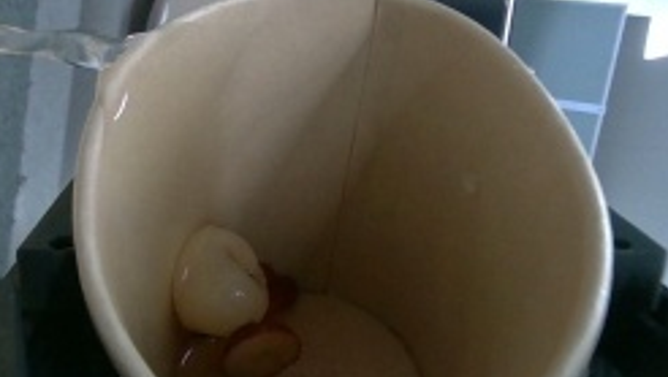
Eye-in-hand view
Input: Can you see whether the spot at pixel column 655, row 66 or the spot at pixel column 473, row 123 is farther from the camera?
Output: spot at pixel column 655, row 66
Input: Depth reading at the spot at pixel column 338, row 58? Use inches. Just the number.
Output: 4.3
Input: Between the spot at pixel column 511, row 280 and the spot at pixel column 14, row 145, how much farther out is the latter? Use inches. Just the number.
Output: 50.9
